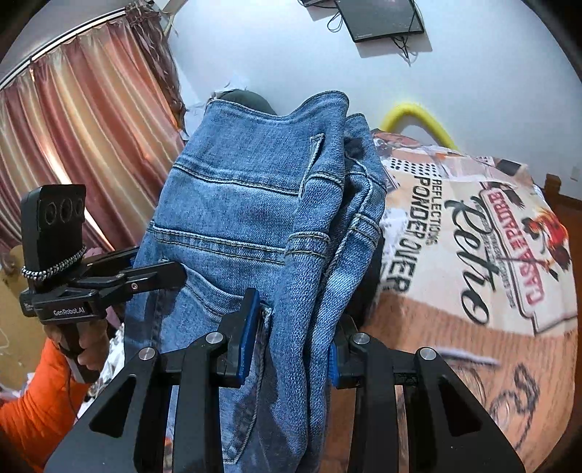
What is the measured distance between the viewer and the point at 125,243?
1.338m

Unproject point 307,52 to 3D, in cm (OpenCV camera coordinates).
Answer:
(13.7, -115.1, 99.4)

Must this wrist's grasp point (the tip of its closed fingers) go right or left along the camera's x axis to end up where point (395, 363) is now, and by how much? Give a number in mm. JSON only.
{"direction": "right", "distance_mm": 36}

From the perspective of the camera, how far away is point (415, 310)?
25.6cm

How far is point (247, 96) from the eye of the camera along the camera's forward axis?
4.280ft

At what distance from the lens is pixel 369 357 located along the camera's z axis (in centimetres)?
6.2

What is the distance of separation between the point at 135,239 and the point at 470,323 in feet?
5.687

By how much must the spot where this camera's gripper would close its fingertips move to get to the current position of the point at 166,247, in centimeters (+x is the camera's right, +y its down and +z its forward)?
(-8.7, -3.3, 1.8)

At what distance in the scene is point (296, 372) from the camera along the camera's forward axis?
0.242 feet

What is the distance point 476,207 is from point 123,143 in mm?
1932

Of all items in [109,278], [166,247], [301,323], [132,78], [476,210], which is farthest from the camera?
[132,78]

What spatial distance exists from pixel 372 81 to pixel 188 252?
1350 mm

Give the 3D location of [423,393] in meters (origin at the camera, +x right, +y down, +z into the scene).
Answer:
(0.041, 0.044, 0.046)

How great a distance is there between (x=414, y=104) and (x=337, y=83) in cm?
47.6

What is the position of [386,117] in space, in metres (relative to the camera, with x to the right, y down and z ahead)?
(0.598, -0.737, 1.075)

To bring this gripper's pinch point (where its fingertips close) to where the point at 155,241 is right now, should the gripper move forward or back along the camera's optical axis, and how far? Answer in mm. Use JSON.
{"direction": "forward", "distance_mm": 24}

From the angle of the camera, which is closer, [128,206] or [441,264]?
[441,264]

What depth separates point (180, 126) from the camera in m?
1.577

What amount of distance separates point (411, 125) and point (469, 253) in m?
1.076

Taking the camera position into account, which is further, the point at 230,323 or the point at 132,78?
the point at 132,78

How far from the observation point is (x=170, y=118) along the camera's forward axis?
1.492 m

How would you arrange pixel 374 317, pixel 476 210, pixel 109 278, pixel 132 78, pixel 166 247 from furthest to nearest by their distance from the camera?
1. pixel 132 78
2. pixel 476 210
3. pixel 374 317
4. pixel 166 247
5. pixel 109 278

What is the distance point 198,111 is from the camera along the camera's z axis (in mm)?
1624

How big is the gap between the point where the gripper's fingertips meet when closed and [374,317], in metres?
0.201

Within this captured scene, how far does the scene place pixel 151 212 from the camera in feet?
4.665

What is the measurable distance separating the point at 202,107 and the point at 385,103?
4.912 feet

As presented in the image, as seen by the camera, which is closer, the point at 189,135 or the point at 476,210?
the point at 476,210
